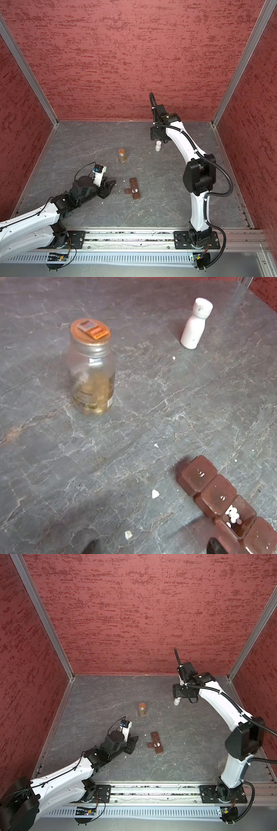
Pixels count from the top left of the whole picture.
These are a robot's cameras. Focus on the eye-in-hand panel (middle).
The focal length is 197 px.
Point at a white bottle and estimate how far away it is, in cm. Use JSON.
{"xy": [194, 324], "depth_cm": 35.0}
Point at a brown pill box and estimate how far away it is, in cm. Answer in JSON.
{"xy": [217, 495], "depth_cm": 21.1}
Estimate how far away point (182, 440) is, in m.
0.267
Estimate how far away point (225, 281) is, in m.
0.624
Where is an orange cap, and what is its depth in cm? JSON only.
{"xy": [91, 332], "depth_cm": 18.5}
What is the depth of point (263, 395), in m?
0.364
